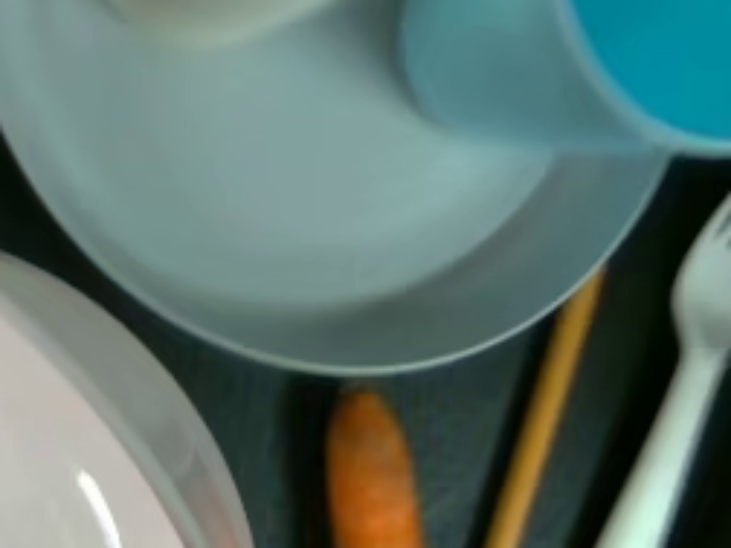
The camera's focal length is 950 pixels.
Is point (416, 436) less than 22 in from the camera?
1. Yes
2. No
1. Yes

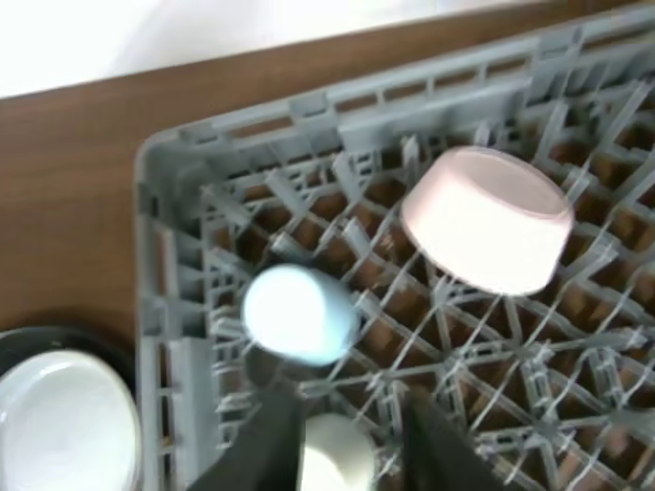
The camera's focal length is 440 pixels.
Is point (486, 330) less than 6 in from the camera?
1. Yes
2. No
2. No

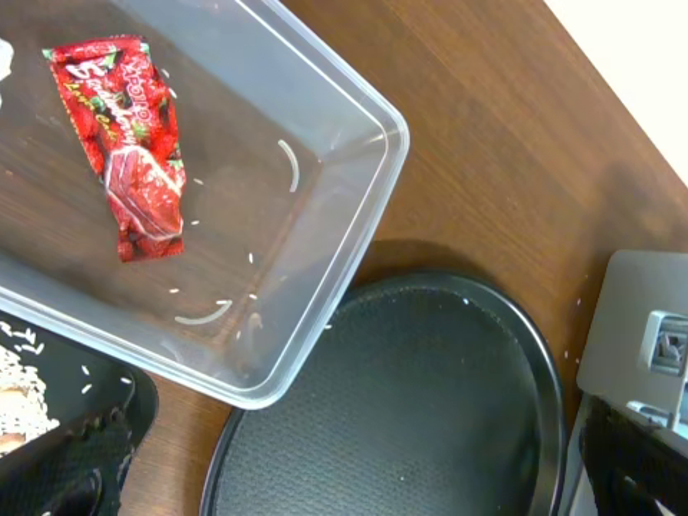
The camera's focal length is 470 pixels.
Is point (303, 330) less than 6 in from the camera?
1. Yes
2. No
2. No

